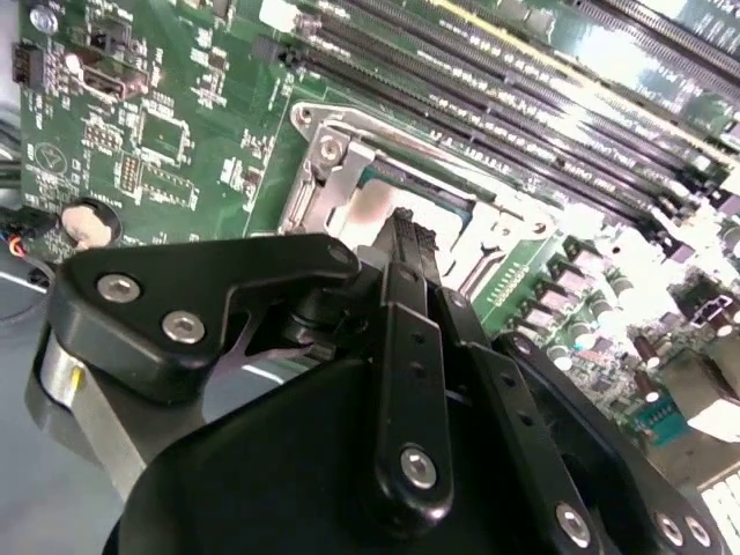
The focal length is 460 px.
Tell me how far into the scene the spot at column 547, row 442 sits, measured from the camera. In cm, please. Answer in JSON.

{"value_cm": 8.0}

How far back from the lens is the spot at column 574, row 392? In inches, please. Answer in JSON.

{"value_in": 4.3}

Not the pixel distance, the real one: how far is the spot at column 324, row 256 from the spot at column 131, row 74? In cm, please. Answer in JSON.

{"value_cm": 10.1}

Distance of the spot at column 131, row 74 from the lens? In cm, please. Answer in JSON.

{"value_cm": 15.0}

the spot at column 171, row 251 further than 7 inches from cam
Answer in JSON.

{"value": false}

